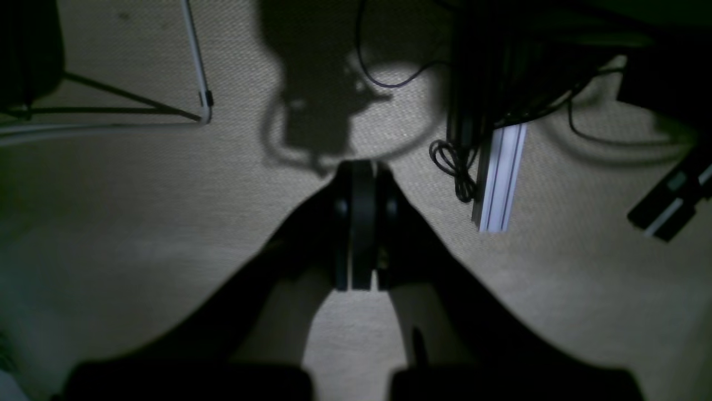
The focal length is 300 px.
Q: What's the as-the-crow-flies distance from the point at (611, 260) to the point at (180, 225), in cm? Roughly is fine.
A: around 57 centimetres
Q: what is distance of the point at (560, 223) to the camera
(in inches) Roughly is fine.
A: around 14 inches
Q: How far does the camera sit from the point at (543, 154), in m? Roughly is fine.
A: around 0.33 metres
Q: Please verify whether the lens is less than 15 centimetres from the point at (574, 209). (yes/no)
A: no
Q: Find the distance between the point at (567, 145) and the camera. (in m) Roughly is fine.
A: around 0.33 metres
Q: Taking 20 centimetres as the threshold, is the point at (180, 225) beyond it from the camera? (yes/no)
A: yes
